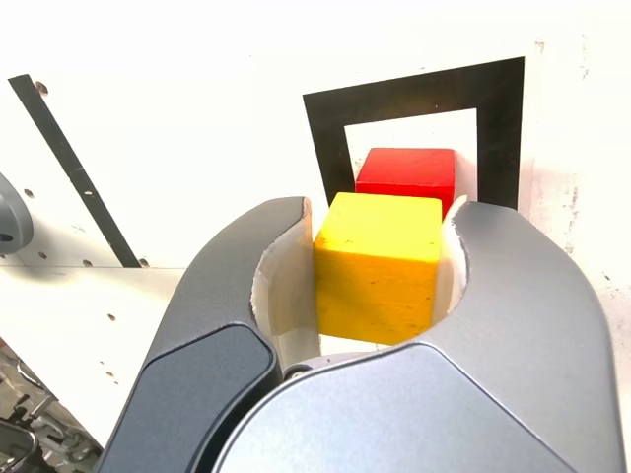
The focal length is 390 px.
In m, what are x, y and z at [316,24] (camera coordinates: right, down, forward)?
(0.002, -0.095, 0.171)

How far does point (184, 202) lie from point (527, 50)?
0.674 ft

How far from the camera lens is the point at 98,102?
0.756 feet

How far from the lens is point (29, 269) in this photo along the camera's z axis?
36.3 cm

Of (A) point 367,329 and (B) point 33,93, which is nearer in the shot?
(A) point 367,329

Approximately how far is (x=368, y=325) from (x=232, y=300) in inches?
2.29

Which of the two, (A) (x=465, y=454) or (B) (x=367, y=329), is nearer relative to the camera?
(A) (x=465, y=454)

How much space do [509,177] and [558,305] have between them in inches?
5.21

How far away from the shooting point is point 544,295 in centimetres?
7.0

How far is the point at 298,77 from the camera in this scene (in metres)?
0.19

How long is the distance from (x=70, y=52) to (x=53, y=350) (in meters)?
0.38

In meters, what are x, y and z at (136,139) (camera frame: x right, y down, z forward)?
(-0.109, -0.060, 0.237)

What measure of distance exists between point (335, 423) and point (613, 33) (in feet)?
0.57

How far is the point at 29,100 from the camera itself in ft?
0.80

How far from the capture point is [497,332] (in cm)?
6.4

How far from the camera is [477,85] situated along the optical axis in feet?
0.54

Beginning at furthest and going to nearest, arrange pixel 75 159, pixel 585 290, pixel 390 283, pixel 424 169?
pixel 75 159 → pixel 424 169 → pixel 390 283 → pixel 585 290

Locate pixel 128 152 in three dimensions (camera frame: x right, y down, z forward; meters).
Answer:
(-0.117, -0.054, 0.245)

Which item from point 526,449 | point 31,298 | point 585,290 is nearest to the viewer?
point 526,449

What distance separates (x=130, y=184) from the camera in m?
0.26

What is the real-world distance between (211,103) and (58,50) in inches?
3.83

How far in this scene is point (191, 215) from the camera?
260 millimetres

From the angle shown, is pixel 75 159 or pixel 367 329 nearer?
pixel 367 329
